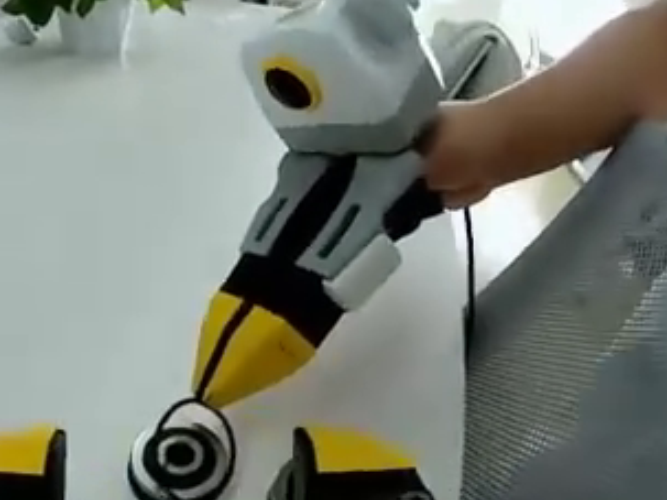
distance from camera to the spot at (x=333, y=58)? 17.2 cm
For this photo, is the spot at (x=417, y=194) or the spot at (x=401, y=424) closer to the camera? The spot at (x=417, y=194)
How far off is the spot at (x=386, y=51) from whoever took this picture? 17.9 cm
What's the additional depth of the spot at (x=106, y=153) compared with the spot at (x=258, y=300)? 20.9 cm
I'm checking: the spot at (x=432, y=12) further than 220 cm from the camera? Yes or no? Yes
